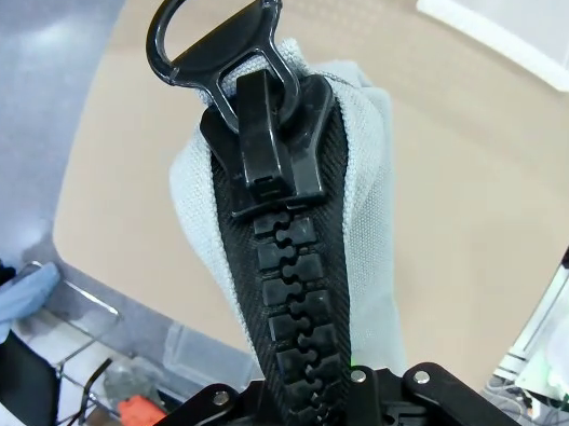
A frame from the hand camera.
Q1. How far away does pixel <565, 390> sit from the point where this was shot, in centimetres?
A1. 49.8 cm

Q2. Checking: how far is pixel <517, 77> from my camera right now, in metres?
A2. 0.359 m

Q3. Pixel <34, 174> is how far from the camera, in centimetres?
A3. 142.3 cm

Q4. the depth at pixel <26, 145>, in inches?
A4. 55.1 in

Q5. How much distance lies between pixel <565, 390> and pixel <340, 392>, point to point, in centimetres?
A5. 67.7 cm

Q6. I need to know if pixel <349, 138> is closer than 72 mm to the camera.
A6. no

